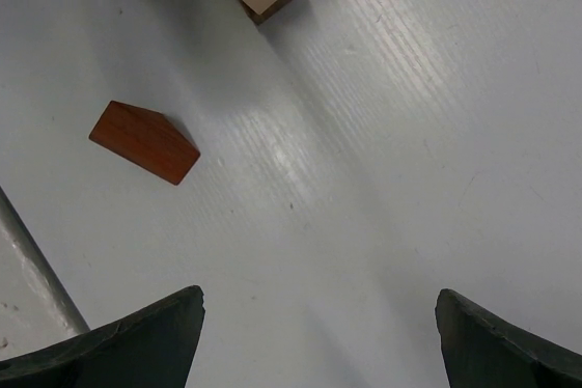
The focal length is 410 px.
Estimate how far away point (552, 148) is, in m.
0.22
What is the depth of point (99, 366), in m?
0.09
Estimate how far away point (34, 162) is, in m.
0.30
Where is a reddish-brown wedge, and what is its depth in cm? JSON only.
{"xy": [144, 141], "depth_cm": 25.1}
